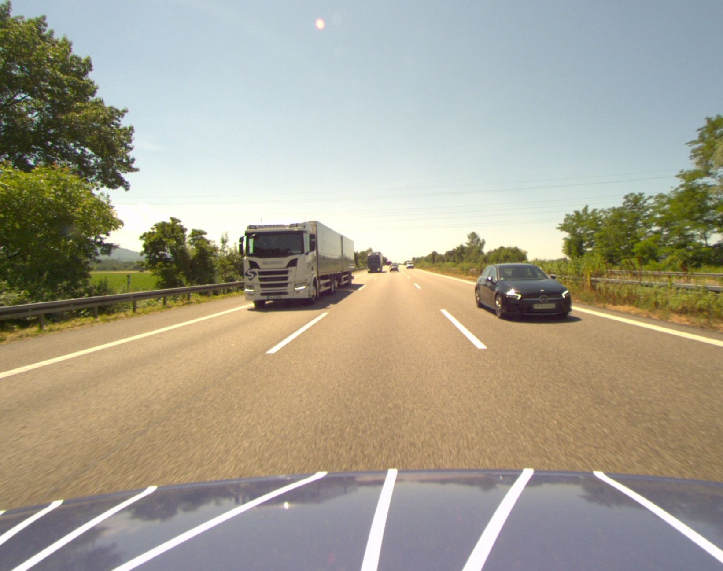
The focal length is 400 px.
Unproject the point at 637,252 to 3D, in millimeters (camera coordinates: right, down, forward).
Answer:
(32391, -3904, 44192)

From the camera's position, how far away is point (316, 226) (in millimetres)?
17434

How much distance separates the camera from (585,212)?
61.4 meters

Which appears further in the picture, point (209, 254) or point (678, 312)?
point (209, 254)

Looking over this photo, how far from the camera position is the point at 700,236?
138 feet

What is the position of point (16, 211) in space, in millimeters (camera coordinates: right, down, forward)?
(-12300, -2676, 15413)

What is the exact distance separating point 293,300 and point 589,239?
5777 centimetres

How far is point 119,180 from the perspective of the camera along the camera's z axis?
36.4 metres

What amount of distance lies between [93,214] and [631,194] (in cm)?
5596

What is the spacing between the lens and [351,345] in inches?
330

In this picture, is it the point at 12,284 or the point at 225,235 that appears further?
the point at 225,235

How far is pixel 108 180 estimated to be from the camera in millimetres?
36193

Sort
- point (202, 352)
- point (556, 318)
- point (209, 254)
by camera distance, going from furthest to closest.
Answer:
point (209, 254), point (556, 318), point (202, 352)

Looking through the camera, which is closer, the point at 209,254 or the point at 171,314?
the point at 171,314

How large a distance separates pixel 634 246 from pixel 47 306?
185 ft

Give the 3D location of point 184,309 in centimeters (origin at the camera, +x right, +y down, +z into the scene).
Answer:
(-741, 98, 1781)

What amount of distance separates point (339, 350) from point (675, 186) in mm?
55332

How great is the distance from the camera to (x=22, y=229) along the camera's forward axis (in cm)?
1597

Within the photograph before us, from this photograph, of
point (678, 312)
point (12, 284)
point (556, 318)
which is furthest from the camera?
point (12, 284)

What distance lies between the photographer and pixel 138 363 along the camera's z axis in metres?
7.69

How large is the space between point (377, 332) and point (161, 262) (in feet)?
57.9

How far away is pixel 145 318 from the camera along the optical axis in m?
15.1

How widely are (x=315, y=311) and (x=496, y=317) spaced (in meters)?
6.45
